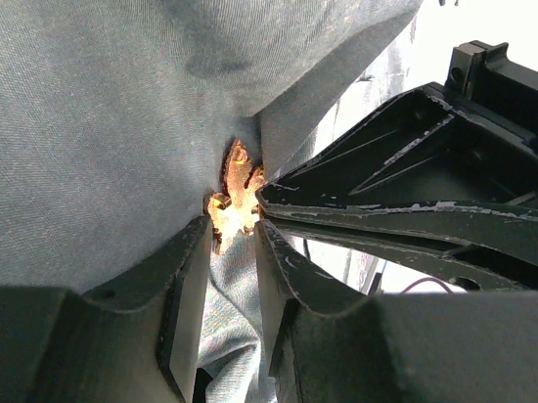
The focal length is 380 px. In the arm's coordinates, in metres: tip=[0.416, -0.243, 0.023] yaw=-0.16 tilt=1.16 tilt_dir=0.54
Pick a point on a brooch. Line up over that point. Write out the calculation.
Brooch: pixel (233, 195)
Going straight down, the gripper lands at: (214, 222)
Error right in the picture ≈ 0.012 m
Error up in the picture ≈ 0.008 m
Picture right, in the arm's axes = (cos(yaw), sin(yaw)) = (cos(-0.16), sin(-0.16)) = (0.987, -0.159)
Picture up, in the arm's axes = (-sin(yaw), cos(yaw)) = (0.159, 0.987)
Move = error right · picture right + error up · picture up = 0.012 · (0.987, -0.159) + 0.008 · (0.159, 0.987) = (0.013, 0.006) m
Goal = tip + move = (0.416, -0.243) + (0.013, 0.006) = (0.429, -0.237) m
Length of the move = √(0.013² + 0.006²) = 0.014 m
Already lined up (within 0.02 m)? 0.014 < 0.02, so yes
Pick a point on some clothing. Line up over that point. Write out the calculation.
Clothing: pixel (67, 114)
Going straight down, the gripper lands at: (214, 222)
Error right in the picture ≈ -0.063 m
Error up in the picture ≈ 0.046 m
Picture right, in the arm's axes = (cos(yaw), sin(yaw)) = (cos(-0.16), sin(-0.16)) = (0.987, -0.159)
Picture up, in the arm's axes = (-sin(yaw), cos(yaw)) = (0.159, 0.987)
Move = error right · picture right + error up · picture up = -0.063 · (0.987, -0.159) + 0.046 · (0.159, 0.987) = (-0.055, 0.055) m
Goal = tip + move = (0.416, -0.243) + (-0.055, 0.055) = (0.361, -0.188) m
Length of the move = √((-0.055)² + 0.055²) = 0.078 m
Already lined up (within 0.02 m)? 0.078 ≥ 0.02, so no
